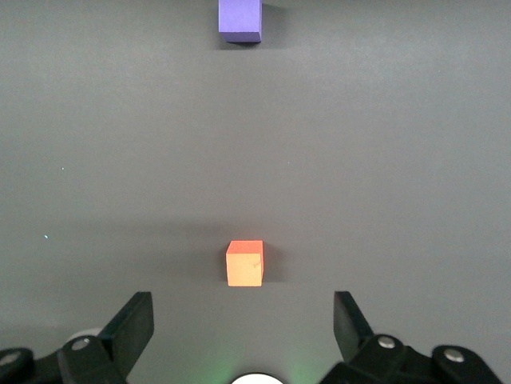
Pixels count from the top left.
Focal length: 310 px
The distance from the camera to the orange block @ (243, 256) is 54cm.
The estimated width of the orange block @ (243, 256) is 6cm.
